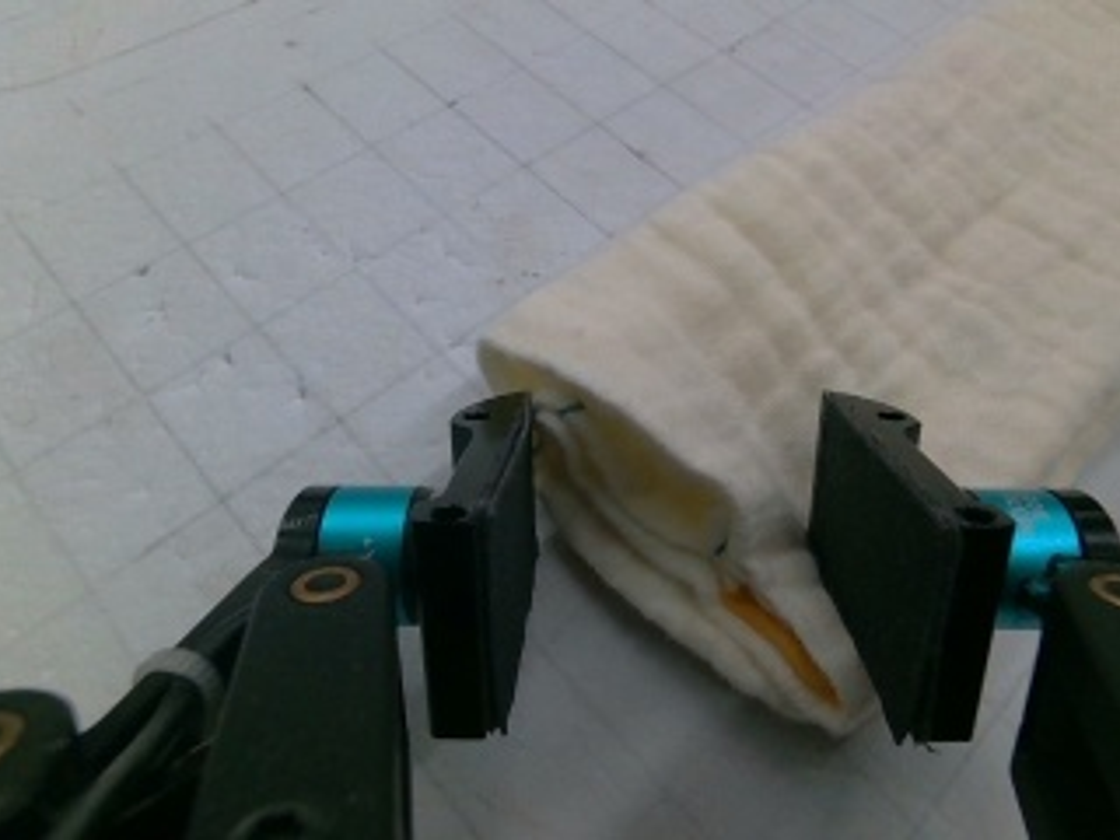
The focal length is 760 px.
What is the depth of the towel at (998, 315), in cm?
12.3
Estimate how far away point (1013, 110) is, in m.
0.15
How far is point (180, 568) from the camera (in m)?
0.10
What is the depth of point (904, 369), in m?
0.11
